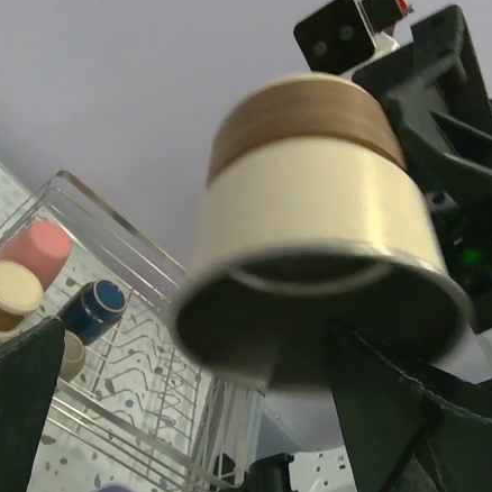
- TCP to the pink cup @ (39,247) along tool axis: 24.6 cm.
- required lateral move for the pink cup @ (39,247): Left.
